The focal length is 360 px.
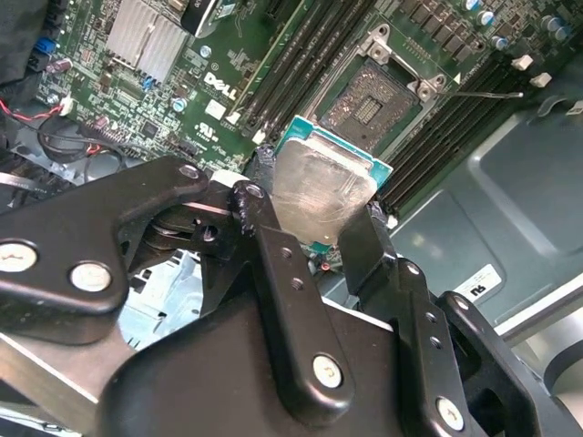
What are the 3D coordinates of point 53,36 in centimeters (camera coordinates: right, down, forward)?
(-16.4, -12.5, 24.8)

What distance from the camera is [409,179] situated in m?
0.303

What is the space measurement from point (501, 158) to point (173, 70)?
25.1 cm

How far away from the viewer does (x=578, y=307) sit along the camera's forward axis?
174 millimetres

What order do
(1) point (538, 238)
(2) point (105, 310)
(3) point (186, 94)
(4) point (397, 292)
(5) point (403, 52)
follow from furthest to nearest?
(3) point (186, 94), (5) point (403, 52), (1) point (538, 238), (4) point (397, 292), (2) point (105, 310)

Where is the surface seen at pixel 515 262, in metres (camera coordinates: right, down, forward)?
(0.132, 0.027, 0.209)

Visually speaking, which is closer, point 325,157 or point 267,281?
point 267,281

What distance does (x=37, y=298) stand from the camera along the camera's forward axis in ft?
0.173

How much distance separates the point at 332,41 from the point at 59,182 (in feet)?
0.708

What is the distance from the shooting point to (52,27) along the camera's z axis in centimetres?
24.5

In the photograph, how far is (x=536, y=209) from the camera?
218 millimetres

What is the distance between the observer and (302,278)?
0.081 m

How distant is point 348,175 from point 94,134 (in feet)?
0.786

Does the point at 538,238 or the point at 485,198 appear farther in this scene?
the point at 485,198

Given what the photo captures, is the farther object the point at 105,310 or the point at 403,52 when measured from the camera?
the point at 403,52

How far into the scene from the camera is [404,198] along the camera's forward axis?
0.312 metres

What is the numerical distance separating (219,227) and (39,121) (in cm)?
26.2

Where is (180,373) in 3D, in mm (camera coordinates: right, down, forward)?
(-17, 24, 56)

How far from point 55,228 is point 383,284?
90mm

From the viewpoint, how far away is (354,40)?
24.8 centimetres

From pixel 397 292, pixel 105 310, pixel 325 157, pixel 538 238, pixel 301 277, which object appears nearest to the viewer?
pixel 105 310

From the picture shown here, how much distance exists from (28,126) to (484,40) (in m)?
0.342

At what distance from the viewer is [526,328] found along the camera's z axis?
18.4 cm
